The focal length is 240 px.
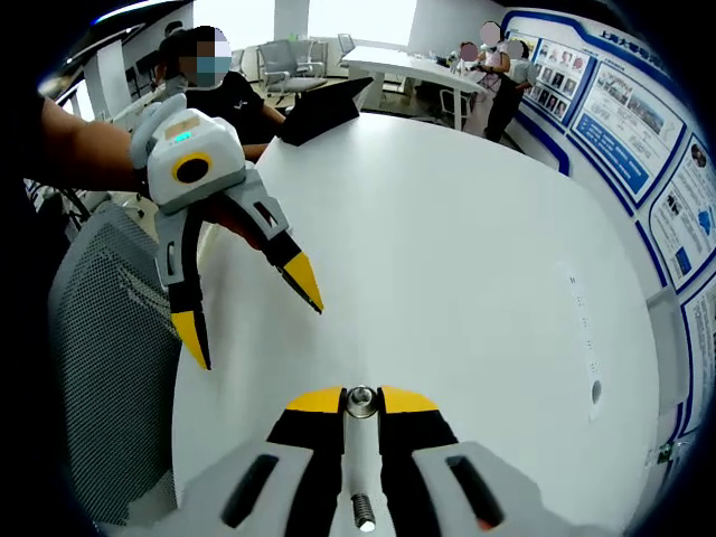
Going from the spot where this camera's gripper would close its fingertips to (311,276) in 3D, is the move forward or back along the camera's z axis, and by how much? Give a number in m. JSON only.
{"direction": "forward", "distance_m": 0.048}

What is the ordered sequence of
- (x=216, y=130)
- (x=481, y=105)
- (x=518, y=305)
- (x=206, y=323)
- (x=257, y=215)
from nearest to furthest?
(x=216, y=130)
(x=257, y=215)
(x=206, y=323)
(x=518, y=305)
(x=481, y=105)

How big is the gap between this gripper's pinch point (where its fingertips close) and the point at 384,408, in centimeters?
4.0

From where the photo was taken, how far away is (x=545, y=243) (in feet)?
1.129

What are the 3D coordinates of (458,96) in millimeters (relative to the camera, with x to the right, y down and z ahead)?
(766, -1440, 1364)

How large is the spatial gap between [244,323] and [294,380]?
3.18 inches

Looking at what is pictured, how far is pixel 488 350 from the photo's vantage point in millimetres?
235

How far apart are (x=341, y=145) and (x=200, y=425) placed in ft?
1.627

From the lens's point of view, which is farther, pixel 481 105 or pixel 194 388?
pixel 481 105

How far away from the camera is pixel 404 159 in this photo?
1.335ft

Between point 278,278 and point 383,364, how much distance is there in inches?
5.82

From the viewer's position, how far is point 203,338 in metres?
0.146

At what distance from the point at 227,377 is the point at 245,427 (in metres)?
0.054

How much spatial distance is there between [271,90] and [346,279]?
236.4 cm

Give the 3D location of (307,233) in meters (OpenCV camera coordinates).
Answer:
(-0.070, -0.055, 0.292)

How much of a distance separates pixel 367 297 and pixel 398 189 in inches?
7.70

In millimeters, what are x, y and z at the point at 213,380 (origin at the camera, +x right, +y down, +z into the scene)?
(-152, 106, 189)

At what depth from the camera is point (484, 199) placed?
1.230 feet

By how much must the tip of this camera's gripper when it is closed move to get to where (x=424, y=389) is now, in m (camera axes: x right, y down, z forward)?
(0.058, 0.050, 0.084)

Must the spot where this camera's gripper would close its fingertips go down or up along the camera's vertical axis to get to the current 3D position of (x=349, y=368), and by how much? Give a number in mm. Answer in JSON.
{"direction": "down", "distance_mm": 27}

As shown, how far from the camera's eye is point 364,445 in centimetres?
17.7

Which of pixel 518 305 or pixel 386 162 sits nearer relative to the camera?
pixel 518 305

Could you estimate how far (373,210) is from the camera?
32.3 cm

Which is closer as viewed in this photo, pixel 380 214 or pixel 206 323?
pixel 206 323

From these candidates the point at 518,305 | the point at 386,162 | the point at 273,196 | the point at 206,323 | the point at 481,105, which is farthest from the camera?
the point at 481,105

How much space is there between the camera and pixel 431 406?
7.9cm

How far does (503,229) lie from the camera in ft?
1.117
